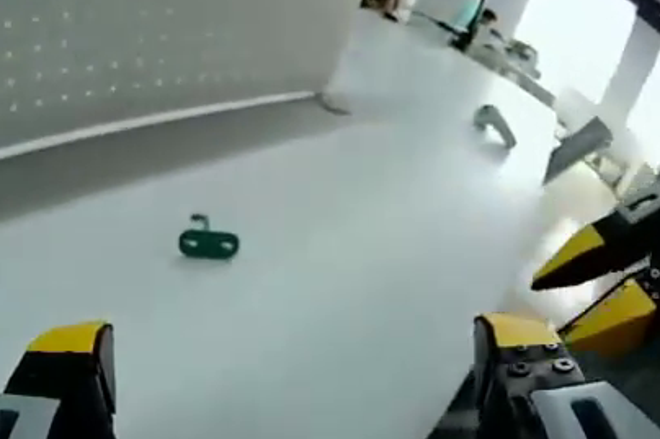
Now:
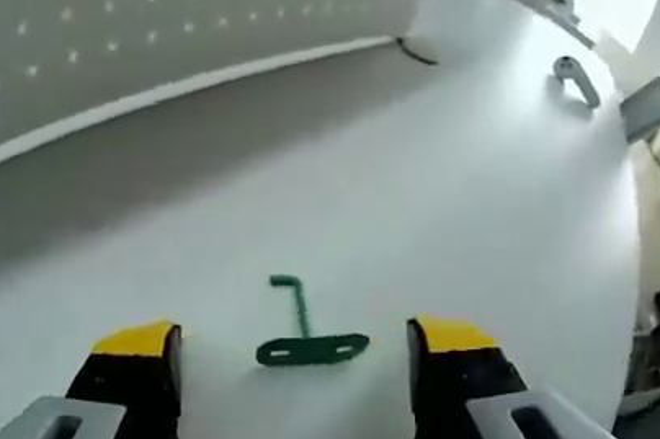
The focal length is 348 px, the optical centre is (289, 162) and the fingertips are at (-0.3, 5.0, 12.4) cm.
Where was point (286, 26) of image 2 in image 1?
[216, 81]
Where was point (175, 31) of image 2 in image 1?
[126, 80]
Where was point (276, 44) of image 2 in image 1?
[207, 95]
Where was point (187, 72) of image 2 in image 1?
[132, 112]
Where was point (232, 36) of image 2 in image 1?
[174, 84]
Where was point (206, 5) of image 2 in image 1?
[150, 63]
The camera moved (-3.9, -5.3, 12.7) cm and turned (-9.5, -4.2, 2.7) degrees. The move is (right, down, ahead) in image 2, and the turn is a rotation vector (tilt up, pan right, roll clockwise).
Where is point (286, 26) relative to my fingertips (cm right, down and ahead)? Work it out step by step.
Match in image 1: (216, 81)
Lens distortion: too large to triangulate
Depth by eye ≈ 26.3 cm
Right of the camera ≈ -0.2 cm
Down from the camera ≈ -10.8 cm
Offset = (right, down, depth) - fingertips = (-0.2, -10.8, 26.3) - (-0.3, 5.0, 12.4) = (0.1, -15.8, 13.9) cm
Between the fingers? no
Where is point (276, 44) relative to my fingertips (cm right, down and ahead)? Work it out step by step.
Match in image 1: (207, 95)
Lens distortion: too large to triangulate
Depth by eye ≈ 27.1 cm
Right of the camera ≈ -1.0 cm
Down from the camera ≈ -9.5 cm
Offset = (right, down, depth) - fingertips = (-1.0, -9.5, 27.1) - (-0.3, 5.0, 12.4) = (-0.7, -14.5, 14.7) cm
Between the fingers? no
